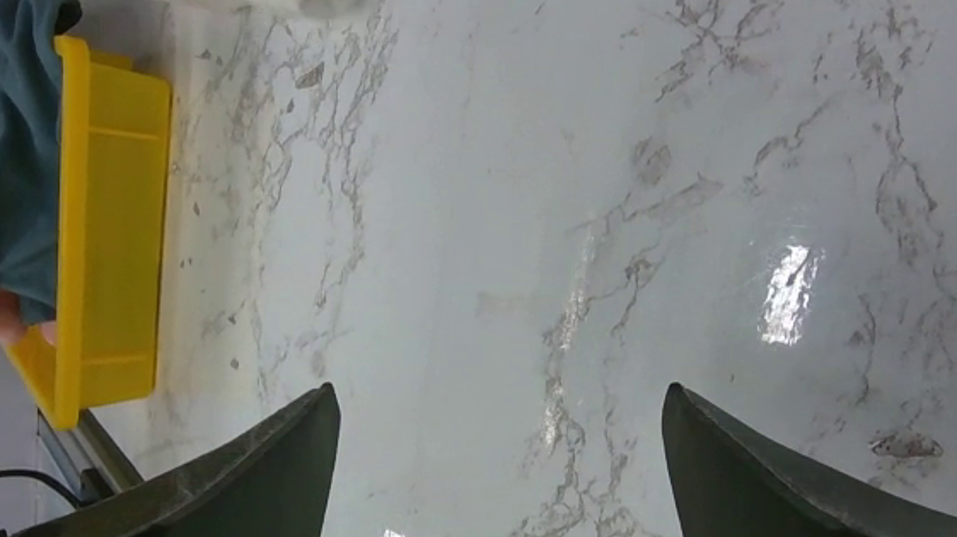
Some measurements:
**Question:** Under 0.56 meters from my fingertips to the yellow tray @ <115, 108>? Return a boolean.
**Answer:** true

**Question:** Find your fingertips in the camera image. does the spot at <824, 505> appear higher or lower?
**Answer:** lower

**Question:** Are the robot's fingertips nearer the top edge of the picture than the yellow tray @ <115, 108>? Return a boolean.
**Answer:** false

